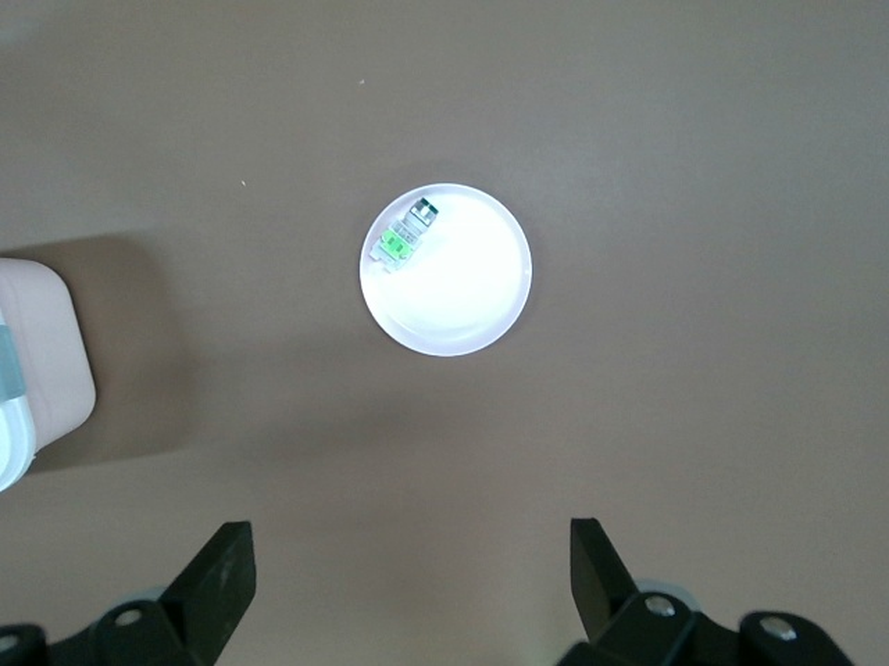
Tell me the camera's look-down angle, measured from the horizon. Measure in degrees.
81 deg
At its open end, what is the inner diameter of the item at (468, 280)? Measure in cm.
17 centimeters
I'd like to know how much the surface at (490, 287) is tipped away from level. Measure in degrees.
4 deg
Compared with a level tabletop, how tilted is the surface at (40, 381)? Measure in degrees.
76 deg
